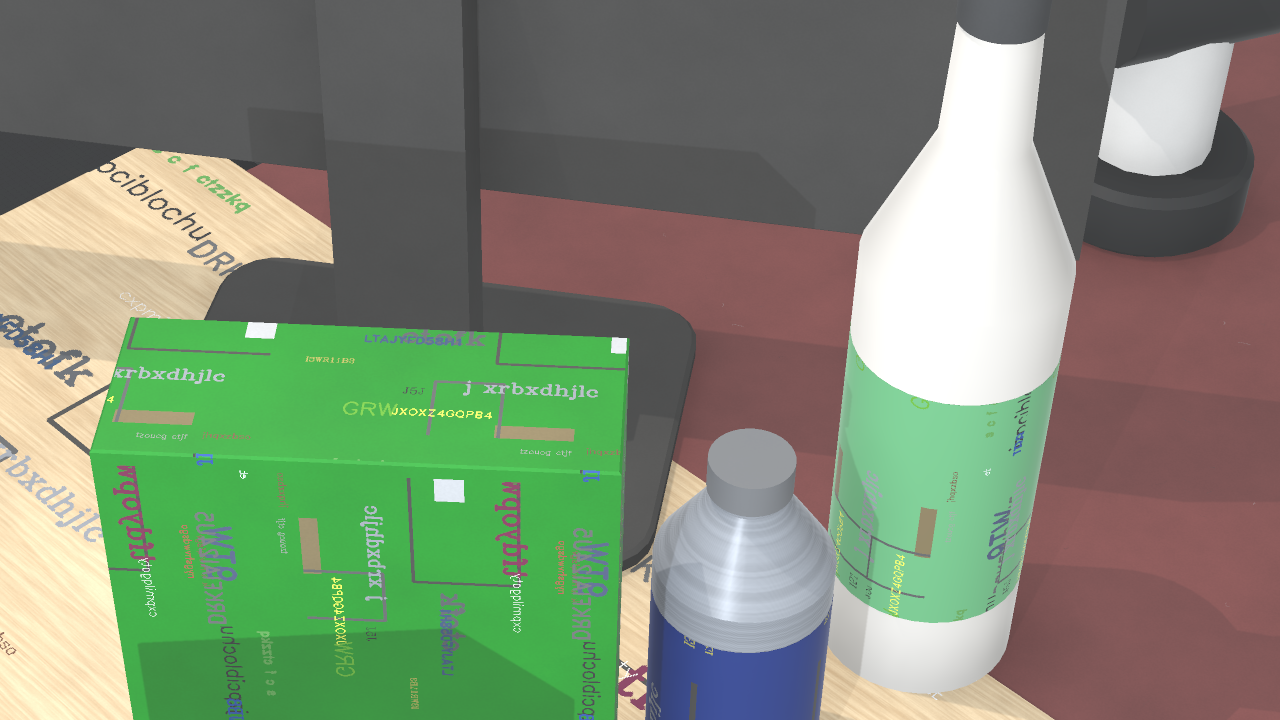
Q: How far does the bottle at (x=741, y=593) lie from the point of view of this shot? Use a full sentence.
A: The distance between the lens and the bottle at (x=741, y=593) is 82.2 centimeters.
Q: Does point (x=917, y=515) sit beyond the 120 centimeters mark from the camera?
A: no
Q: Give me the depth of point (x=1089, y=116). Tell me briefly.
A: The depth at point (x=1089, y=116) is 89.8 centimeters.
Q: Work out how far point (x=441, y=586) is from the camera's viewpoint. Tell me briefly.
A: The camera is separated from point (x=441, y=586) by 76.5 centimeters.
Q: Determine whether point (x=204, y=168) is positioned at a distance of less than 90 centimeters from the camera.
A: no
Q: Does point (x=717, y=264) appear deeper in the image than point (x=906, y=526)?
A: yes
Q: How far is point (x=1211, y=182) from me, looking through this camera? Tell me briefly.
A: Looking through the camera, point (x=1211, y=182) is about 114.4 centimeters away.
